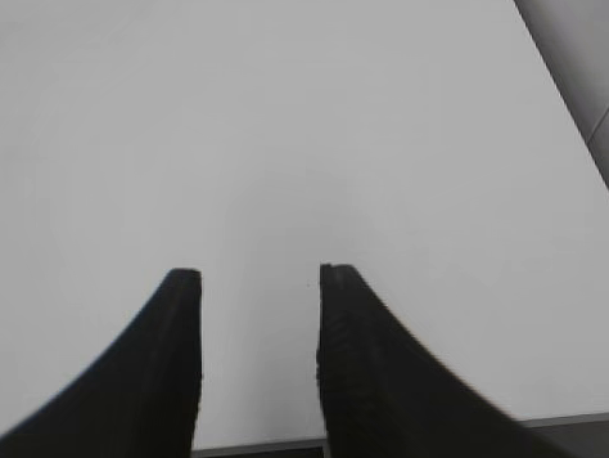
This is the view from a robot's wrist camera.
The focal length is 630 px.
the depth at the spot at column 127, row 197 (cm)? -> 41.1 centimeters.
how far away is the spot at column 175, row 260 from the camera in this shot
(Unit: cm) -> 39.0 centimeters.
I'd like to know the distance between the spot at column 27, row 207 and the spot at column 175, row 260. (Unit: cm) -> 10.6 centimeters.
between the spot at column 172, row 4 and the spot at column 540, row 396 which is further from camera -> The spot at column 172, row 4.
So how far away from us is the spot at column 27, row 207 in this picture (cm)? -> 40.2 centimeters.
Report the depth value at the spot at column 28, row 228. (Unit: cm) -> 39.4 centimeters.
